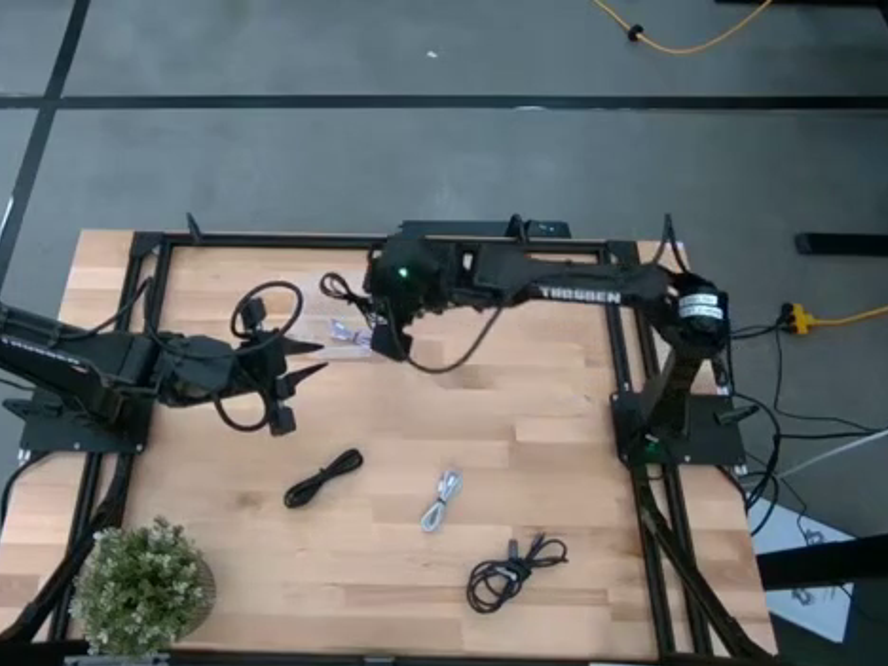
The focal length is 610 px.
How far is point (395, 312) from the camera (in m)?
0.883
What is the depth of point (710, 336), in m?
0.690
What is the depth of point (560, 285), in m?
0.709
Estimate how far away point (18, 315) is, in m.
0.696
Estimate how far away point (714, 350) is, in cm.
70.3
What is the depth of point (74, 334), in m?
0.710
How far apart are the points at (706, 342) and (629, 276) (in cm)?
11.6
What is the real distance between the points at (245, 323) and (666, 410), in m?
0.623
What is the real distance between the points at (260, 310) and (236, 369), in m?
0.085
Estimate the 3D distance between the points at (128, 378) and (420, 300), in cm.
38.7
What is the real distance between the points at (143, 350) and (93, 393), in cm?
23.0
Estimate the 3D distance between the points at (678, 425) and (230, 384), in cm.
66.4
